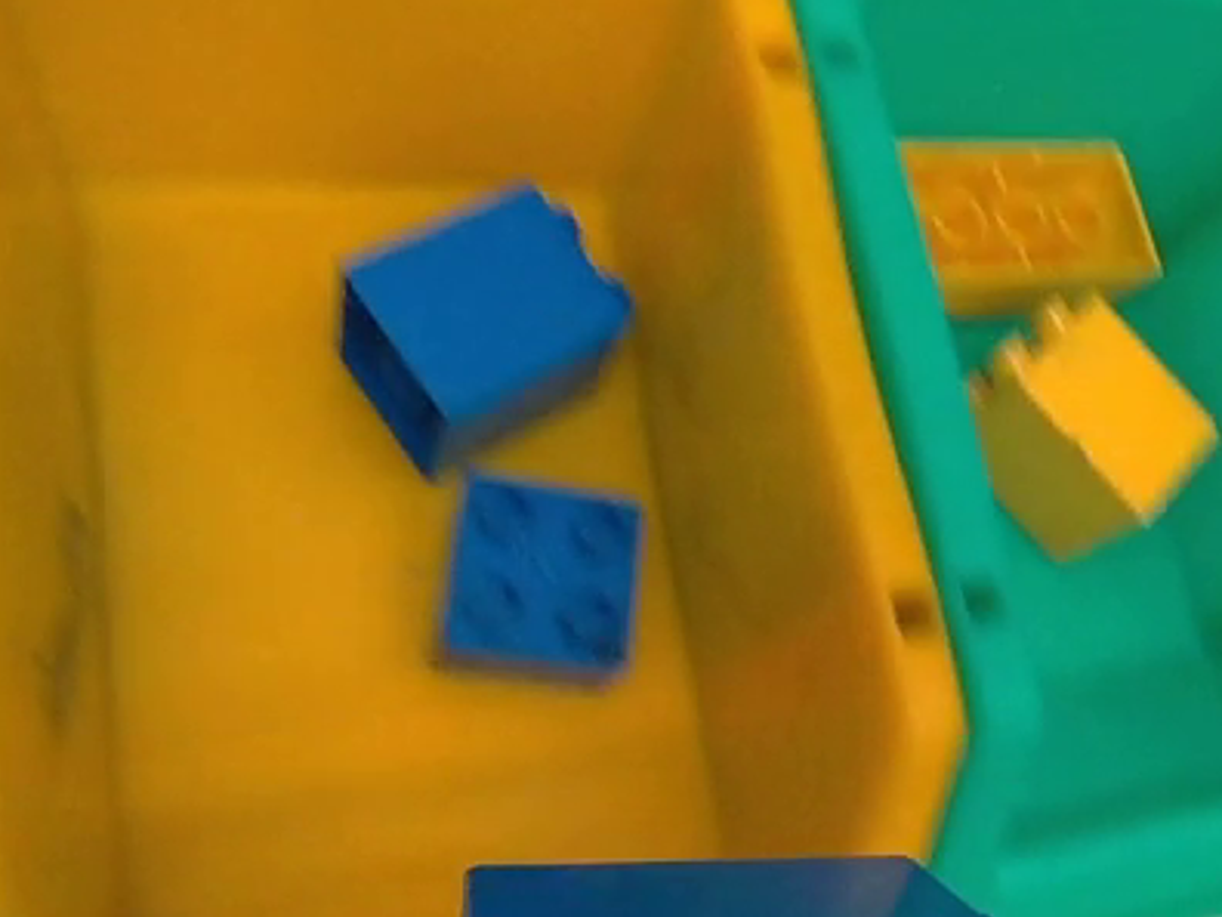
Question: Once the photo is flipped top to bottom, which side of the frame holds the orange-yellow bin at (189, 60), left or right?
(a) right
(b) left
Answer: b

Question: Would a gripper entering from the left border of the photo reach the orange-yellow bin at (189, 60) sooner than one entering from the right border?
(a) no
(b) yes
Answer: b

